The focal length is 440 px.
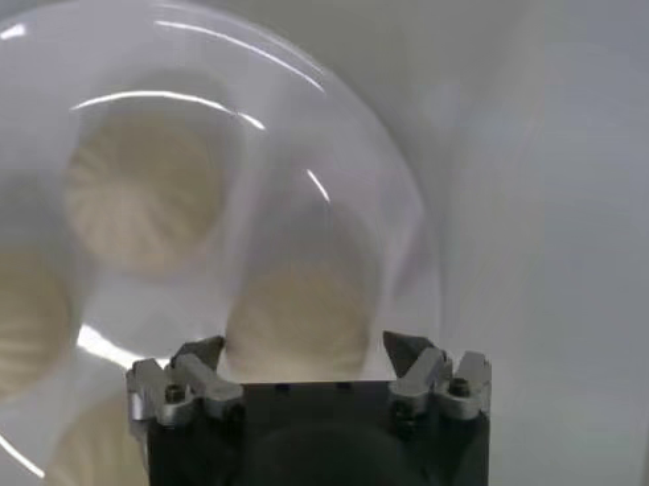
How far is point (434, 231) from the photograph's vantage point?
10.67 inches

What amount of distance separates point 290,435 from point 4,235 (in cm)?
19.6

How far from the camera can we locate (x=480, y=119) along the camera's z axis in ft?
0.91

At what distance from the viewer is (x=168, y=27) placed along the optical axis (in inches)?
8.73

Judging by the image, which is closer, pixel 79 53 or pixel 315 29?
pixel 79 53

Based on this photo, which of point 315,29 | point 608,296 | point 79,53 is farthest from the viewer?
point 608,296

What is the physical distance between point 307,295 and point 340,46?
0.15 m

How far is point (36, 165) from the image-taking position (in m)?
0.22

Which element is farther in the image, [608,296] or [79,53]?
[608,296]

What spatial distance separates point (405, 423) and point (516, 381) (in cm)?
16.7

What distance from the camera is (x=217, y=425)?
139 mm

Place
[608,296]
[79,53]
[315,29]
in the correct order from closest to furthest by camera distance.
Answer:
[79,53] < [315,29] < [608,296]

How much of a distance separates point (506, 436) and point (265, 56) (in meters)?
0.27

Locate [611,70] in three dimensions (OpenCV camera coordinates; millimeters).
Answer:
(183, -110, 292)

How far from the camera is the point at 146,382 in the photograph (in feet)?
0.50

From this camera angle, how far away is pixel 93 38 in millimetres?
215

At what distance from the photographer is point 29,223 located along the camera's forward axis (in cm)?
22.6

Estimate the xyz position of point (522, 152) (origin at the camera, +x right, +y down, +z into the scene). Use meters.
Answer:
(0.123, -0.056, 0.281)

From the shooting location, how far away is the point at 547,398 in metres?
0.28

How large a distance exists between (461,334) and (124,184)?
21.5 cm

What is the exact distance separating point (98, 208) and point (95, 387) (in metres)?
0.10

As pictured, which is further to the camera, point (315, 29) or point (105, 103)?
point (315, 29)

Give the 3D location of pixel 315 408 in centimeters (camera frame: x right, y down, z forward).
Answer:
(-0.3, 5.7, 14.9)
